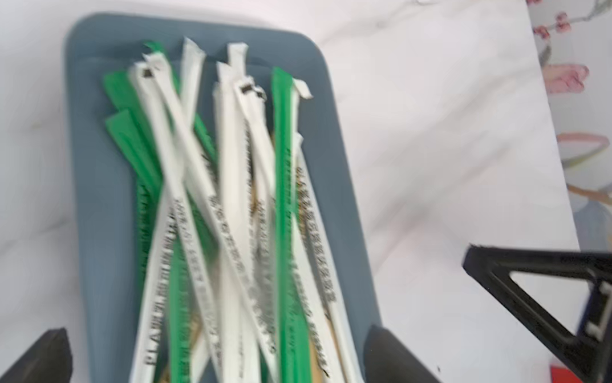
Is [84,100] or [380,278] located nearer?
[84,100]

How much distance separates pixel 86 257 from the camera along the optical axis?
0.196 m

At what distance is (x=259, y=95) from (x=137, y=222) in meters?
0.112

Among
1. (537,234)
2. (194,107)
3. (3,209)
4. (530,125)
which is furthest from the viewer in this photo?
(530,125)

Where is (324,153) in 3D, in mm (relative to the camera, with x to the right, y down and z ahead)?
(11, -27, 288)

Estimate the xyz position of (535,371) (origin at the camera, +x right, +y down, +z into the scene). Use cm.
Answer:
(22.7, 16.9, 49.0)

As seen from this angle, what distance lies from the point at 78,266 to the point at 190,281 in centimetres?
6.2

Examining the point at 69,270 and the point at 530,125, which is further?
the point at 530,125

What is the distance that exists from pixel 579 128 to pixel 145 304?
2.333 feet

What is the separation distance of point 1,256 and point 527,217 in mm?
554

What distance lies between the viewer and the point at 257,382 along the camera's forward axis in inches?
8.85

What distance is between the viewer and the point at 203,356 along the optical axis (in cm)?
21.1

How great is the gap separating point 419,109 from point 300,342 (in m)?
0.271

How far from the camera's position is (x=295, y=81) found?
271mm

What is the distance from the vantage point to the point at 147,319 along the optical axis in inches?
7.65

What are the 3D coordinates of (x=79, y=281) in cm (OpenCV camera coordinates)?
(-12.2, 4.6, 19.3)

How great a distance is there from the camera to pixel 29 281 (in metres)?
0.177

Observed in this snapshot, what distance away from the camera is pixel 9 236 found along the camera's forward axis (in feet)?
0.565

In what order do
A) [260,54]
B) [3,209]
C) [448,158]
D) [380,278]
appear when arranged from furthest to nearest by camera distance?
1. [448,158]
2. [380,278]
3. [260,54]
4. [3,209]

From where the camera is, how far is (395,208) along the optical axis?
381 millimetres

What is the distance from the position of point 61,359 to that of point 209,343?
13.3 centimetres

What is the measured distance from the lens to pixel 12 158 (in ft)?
0.574
